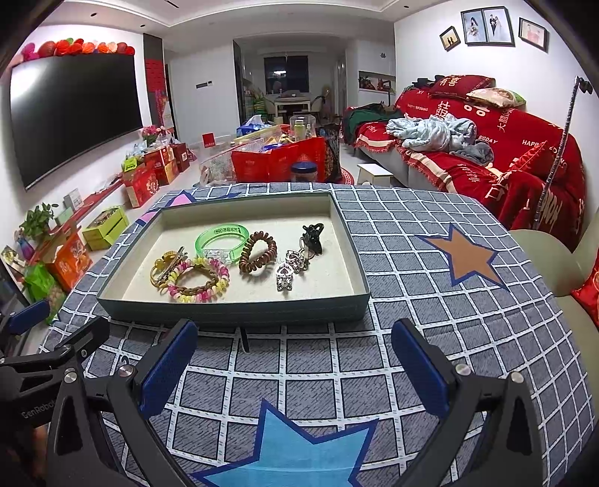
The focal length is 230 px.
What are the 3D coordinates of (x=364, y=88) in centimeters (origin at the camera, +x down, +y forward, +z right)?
(-335.0, 355.0, 141.5)

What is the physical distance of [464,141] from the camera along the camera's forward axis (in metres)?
1.105

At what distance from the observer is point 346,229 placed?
0.876 ft

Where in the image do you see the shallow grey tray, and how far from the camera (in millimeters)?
(240, 313), 192 millimeters

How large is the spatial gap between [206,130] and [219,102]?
0.663 metres

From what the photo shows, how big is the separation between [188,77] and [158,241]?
4.989 m

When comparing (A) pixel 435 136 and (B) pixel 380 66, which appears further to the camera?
(B) pixel 380 66

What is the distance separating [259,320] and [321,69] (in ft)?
19.970

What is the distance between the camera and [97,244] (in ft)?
4.241

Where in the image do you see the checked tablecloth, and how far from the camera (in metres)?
[431,300], 0.215 metres

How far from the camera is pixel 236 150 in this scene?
29.05 inches

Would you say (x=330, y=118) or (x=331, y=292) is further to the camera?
(x=330, y=118)

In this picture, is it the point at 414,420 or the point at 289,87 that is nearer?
the point at 414,420

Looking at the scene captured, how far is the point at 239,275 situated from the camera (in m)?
0.256

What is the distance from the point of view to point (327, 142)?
0.857 metres

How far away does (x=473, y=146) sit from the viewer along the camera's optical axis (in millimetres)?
1054

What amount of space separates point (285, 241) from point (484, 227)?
1.245 ft

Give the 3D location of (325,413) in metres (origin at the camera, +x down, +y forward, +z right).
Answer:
(0.116, 0.141, 0.024)

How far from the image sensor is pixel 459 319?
0.190 m
